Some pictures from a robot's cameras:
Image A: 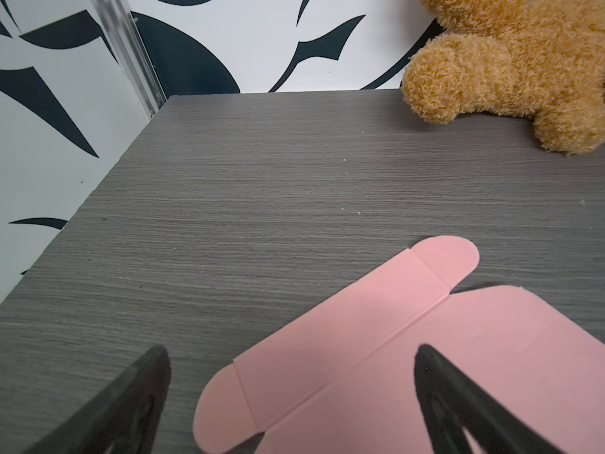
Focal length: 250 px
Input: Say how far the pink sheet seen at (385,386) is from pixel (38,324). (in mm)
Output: Just about 247 millimeters.
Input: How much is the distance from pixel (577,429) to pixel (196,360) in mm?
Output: Close to 207 millimeters.
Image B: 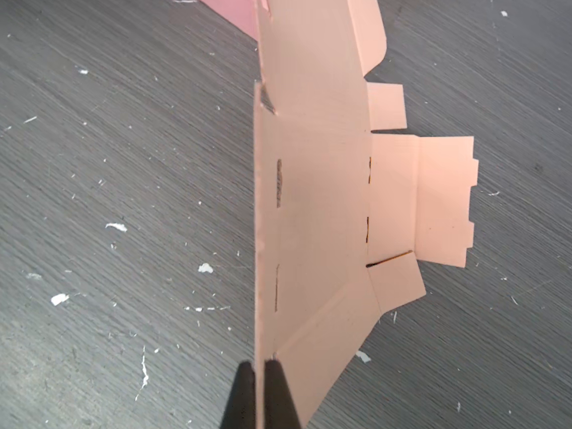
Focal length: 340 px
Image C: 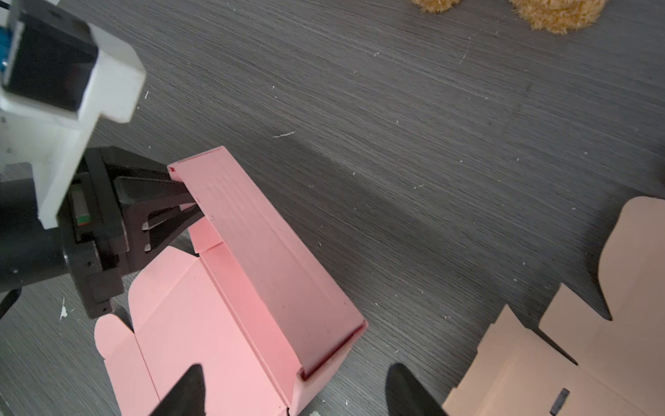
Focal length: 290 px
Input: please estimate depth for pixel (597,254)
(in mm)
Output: It's 248 millimeters away.
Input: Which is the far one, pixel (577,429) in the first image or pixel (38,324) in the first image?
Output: It would be pixel (38,324) in the first image.
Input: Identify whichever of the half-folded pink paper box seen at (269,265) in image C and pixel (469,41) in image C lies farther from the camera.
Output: It would be pixel (469,41) in image C.
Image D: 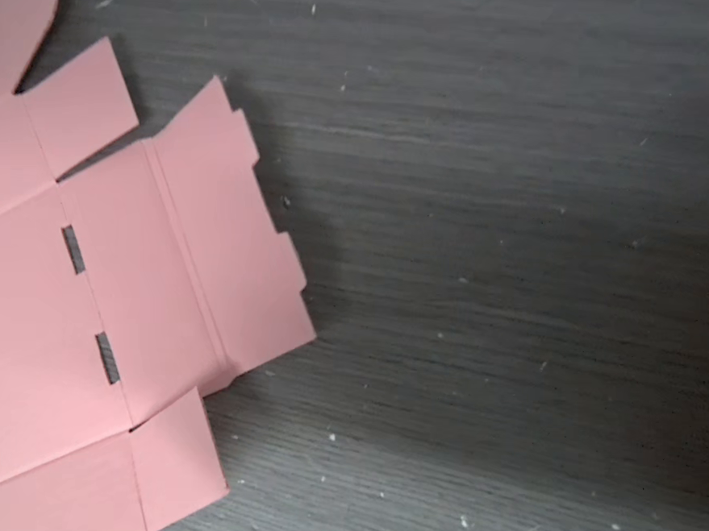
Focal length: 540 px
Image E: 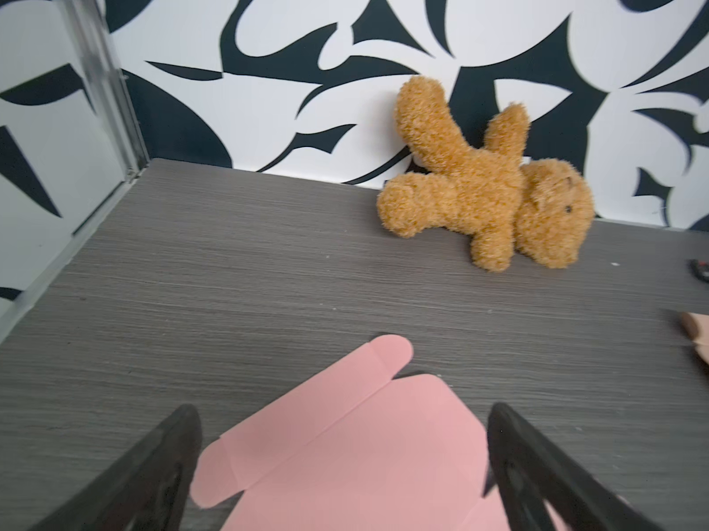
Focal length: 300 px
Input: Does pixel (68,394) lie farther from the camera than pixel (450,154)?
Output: no
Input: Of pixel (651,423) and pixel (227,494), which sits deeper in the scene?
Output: Pixel (651,423) lies farther out.
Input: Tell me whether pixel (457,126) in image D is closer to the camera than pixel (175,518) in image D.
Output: no
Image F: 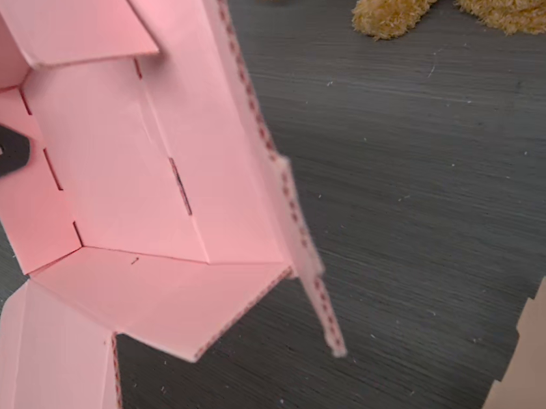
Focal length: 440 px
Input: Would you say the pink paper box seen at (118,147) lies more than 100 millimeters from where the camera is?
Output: yes
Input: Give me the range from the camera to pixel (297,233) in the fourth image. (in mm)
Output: Depth: 205 millimeters.
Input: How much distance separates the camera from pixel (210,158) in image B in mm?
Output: I'd say 282 millimeters.
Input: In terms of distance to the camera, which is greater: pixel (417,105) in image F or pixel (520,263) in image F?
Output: Pixel (417,105) in image F lies farther out.
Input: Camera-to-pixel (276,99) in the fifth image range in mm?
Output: Pixel (276,99) in the fifth image sits about 433 millimeters away.
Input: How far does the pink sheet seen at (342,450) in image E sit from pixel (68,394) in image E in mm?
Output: That's roughly 222 millimeters.
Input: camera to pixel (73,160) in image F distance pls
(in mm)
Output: About 223 millimeters from the camera.
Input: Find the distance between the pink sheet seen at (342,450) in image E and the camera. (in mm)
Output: Close to 241 millimeters.
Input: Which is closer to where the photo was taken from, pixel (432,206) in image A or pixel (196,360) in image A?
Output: Pretty sure it's pixel (196,360) in image A.
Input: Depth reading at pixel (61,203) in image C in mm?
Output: Estimated at 139 millimeters.
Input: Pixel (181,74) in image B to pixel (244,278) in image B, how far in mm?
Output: 179 millimeters or so.
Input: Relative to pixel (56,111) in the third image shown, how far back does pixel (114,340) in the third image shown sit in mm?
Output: I'd say 150 millimeters.
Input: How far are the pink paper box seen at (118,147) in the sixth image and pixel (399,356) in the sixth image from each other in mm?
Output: Best guess: 203 millimeters.
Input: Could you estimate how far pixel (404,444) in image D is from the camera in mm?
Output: Approximately 191 millimeters.
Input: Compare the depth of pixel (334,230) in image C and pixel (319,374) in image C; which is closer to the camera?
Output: The nearer one is pixel (319,374) in image C.
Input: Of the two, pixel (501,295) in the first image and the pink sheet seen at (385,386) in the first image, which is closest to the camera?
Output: The pink sheet seen at (385,386) in the first image is in front.
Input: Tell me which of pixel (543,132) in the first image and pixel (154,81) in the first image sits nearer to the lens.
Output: The closer one is pixel (543,132) in the first image.
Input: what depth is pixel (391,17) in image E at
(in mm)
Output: Looks like 377 millimeters.
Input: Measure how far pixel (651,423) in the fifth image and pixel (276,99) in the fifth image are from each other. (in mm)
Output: Roughly 565 millimeters in a straight line.
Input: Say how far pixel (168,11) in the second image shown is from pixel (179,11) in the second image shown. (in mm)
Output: It comes to 10 millimeters.
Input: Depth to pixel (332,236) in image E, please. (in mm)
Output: About 401 millimeters from the camera.
